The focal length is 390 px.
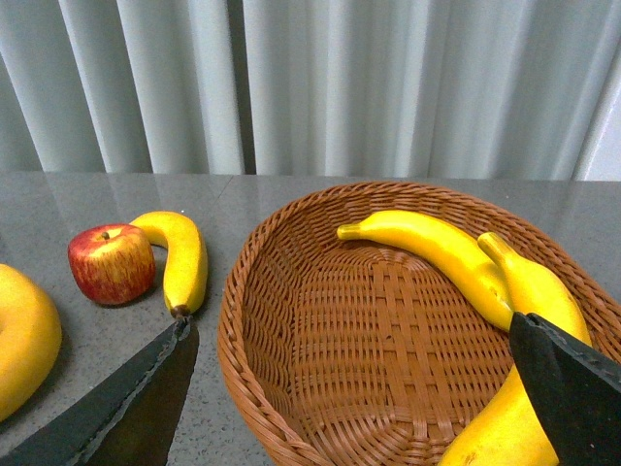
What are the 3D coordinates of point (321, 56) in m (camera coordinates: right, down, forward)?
(0.015, -0.263, 0.559)

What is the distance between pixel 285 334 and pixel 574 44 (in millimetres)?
571

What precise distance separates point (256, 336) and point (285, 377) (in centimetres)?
3.5

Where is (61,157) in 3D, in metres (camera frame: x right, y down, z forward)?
(-0.428, -0.137, 0.656)

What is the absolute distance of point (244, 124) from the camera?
61.7cm

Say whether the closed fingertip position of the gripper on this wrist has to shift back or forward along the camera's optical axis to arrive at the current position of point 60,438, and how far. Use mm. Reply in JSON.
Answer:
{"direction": "back", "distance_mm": 41}

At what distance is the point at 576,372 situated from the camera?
0.256ft

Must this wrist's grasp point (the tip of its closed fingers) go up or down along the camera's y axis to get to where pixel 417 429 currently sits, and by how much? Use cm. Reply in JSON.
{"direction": "down", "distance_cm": 9.5}

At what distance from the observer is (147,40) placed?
547 millimetres

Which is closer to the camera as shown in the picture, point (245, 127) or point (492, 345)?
point (492, 345)

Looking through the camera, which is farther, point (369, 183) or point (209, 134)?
point (209, 134)

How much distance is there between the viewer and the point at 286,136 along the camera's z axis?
625 millimetres

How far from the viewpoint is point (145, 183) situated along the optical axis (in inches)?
23.94

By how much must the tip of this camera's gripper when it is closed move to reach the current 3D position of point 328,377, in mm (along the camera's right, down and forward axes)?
(4, 74, 168)

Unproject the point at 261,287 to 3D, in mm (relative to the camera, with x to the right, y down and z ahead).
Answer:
(-38, 39, 300)

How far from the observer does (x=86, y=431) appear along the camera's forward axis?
0.200 ft

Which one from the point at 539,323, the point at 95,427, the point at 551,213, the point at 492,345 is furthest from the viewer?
the point at 551,213

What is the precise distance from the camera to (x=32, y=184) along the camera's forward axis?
0.608 metres

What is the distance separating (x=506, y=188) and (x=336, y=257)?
349mm

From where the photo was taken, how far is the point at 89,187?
0.594m

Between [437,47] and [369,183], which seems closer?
[369,183]

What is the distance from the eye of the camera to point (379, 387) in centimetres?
26.0

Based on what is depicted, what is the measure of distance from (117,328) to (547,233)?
47.7cm

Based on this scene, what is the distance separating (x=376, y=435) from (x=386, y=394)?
0.100 ft

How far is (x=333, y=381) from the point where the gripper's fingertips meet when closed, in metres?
0.181

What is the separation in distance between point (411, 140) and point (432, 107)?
57 mm

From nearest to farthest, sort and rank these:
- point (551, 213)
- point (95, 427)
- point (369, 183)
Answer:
point (95, 427) → point (369, 183) → point (551, 213)
